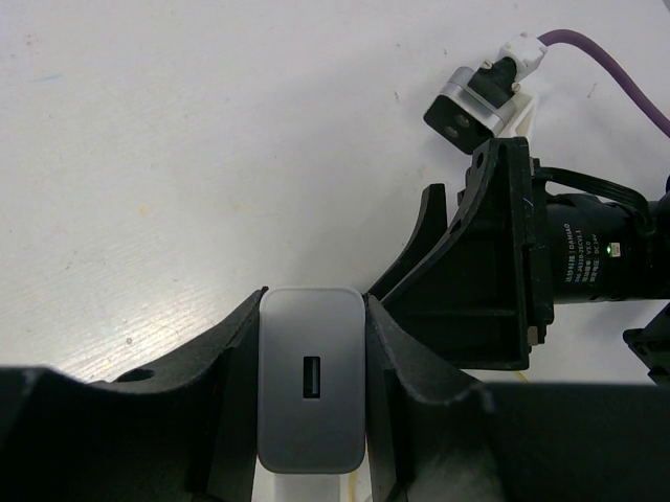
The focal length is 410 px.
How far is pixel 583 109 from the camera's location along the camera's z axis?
0.354 meters

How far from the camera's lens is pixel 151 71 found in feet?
1.006

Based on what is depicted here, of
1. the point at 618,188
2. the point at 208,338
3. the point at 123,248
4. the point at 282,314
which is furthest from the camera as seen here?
the point at 123,248

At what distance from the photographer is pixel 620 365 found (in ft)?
1.060

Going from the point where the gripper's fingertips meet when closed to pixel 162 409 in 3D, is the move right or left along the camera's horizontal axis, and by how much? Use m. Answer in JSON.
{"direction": "left", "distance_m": 0.017}

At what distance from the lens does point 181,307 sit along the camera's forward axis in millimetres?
284

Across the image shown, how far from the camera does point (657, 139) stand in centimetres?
36.1

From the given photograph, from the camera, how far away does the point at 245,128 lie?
0.310 metres

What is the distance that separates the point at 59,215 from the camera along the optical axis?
282 mm

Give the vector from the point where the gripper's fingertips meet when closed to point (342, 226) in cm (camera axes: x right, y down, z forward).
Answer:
(1.3, -3.8, 15.9)

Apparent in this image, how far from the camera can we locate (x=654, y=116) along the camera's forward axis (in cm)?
35.0

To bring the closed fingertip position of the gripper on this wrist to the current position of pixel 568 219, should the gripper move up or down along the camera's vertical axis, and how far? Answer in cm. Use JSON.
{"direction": "up", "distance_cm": 3.5}

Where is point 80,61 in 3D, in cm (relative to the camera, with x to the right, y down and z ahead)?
(-18.8, -14.3, 30.1)

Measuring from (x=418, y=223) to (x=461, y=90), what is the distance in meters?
0.083

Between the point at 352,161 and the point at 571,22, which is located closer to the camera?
the point at 352,161

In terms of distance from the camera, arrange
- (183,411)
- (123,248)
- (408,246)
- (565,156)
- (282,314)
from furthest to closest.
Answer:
(565,156)
(123,248)
(408,246)
(282,314)
(183,411)

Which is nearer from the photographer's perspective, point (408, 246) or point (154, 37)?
point (408, 246)

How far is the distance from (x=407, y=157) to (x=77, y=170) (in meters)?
0.244

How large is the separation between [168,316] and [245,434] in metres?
0.201

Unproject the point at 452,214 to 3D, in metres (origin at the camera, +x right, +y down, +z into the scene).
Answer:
(0.093, -0.030, 0.320)

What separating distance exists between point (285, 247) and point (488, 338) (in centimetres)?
16.1

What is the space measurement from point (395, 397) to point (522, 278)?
0.442ft

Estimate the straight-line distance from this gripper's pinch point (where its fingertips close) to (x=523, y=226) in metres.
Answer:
0.099

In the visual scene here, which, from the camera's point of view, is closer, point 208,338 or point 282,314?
point 208,338

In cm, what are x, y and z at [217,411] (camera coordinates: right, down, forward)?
(-2.2, 3.0, 7.8)

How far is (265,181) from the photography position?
1.003ft

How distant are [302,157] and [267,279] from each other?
9.7 cm
